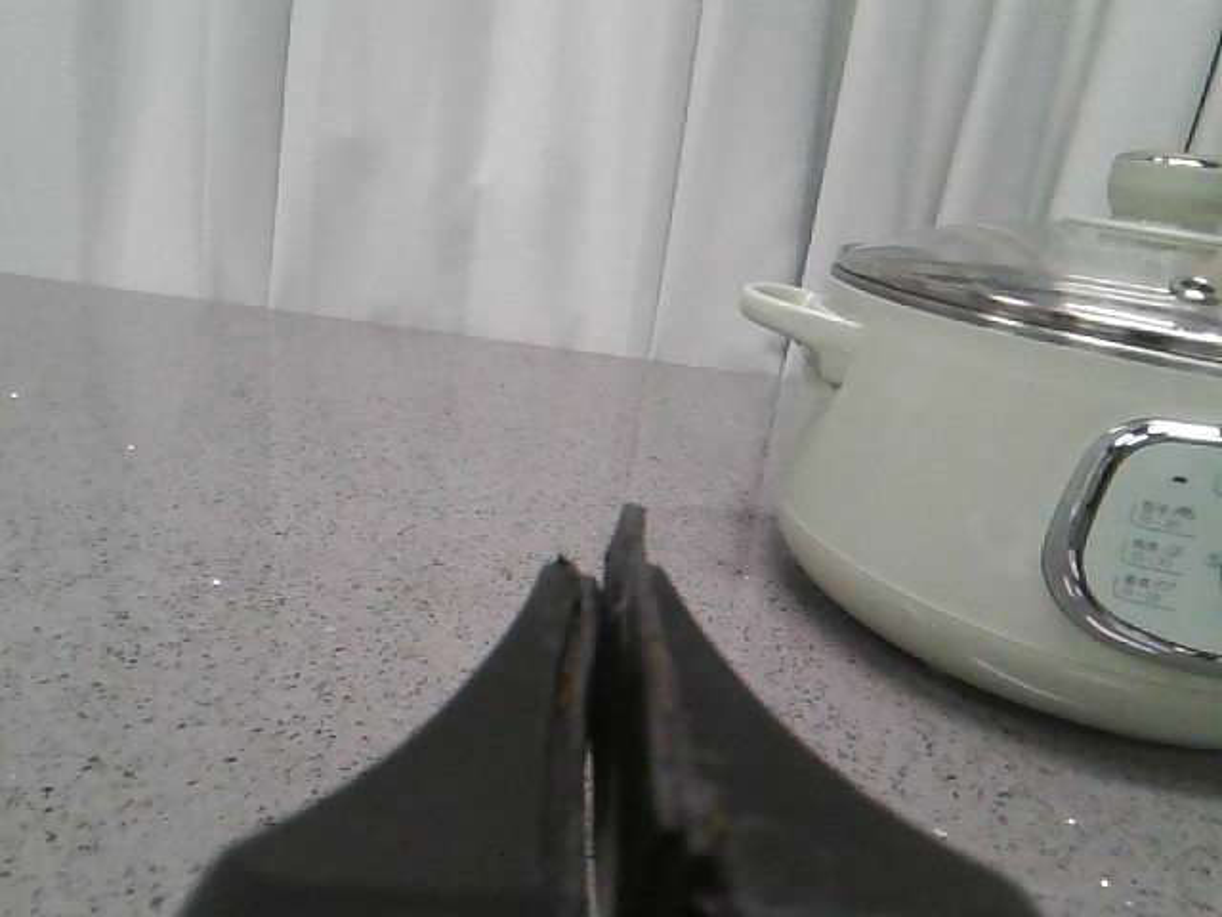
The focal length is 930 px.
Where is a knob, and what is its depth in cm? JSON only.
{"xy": [1173, 190], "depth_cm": 34.9}
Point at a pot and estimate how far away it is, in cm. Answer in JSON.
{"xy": [999, 488], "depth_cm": 29.8}
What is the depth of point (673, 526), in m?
0.45
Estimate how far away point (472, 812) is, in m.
0.06
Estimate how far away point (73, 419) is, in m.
0.48
